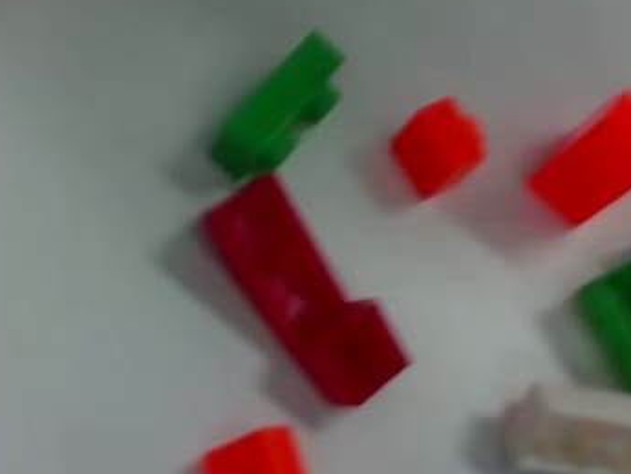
Q: The long red block near (341, 339) is fixed in place; which horizontal direction should the small red cube near (438, 147) be shifted to reach it?
A: Left
Q: Which horizontal direction in the frame leads the small red block near (628, 143) to the long red block near (341, 339)?
A: Left
Q: Considering only width, is the long red block near (341, 339) too wide to pass between fingers opened to 0.028m?
A: No
Q: Quick one: in the image, is the long red block near (341, 339) down or up from the small red cube near (438, 147)?
A: Down
Q: On screen, is the small red block near (628, 143) positioned down or up compared with the long red block near (341, 339)?
A: Up
